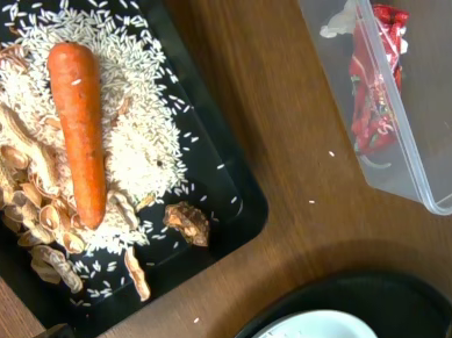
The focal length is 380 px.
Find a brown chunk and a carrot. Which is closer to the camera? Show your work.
Brown chunk: at (186, 218), depth ~ 30.7 cm
Carrot: at (72, 62), depth ~ 24.9 cm
Compare the depths: 24.9 < 30.7
Closer: carrot
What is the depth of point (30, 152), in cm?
26.4
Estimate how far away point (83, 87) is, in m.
0.256
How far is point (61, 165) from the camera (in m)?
0.274
